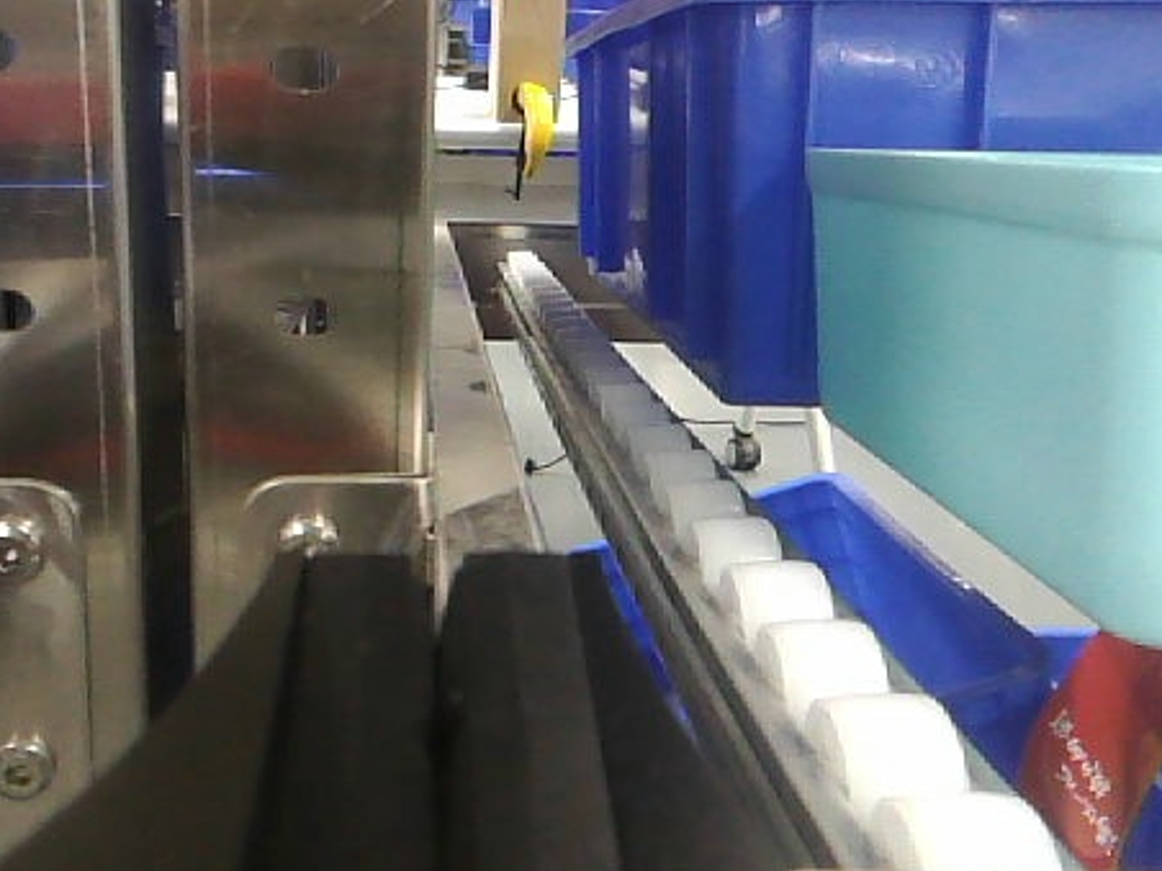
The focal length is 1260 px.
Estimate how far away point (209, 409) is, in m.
0.255
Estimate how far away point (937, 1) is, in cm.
46.2
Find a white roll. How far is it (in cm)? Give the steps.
Position in the image: (885, 746)
Edge pixels: (825, 770), (951, 724)
Span in the image = √((951 - 825)² + (770 - 724)²) = 134 px
Physical span ≈ 2.9 cm
Depth = focal length · physical span / span in the image = 1260 · 2.9 / 134 = 27.3 cm
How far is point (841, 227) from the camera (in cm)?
45.6
